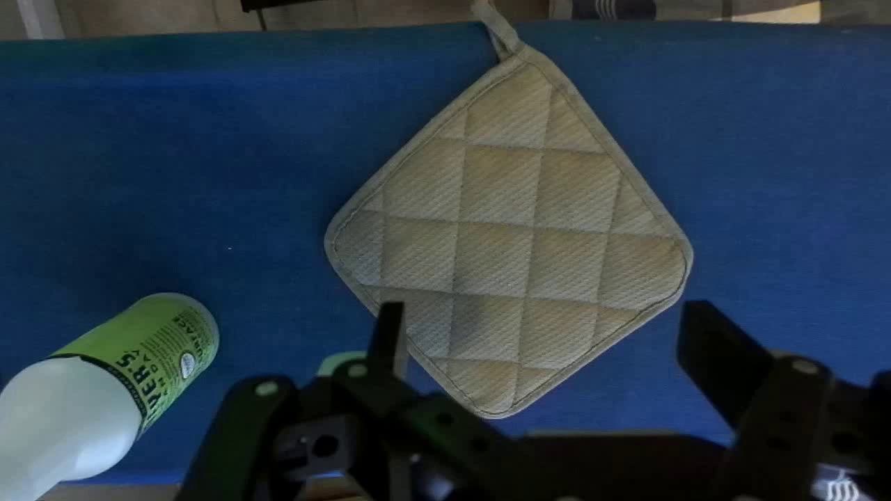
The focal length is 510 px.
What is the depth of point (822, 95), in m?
0.341
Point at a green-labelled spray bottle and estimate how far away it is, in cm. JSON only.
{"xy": [115, 383], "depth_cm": 27.4}
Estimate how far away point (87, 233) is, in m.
0.371
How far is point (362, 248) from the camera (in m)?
0.374
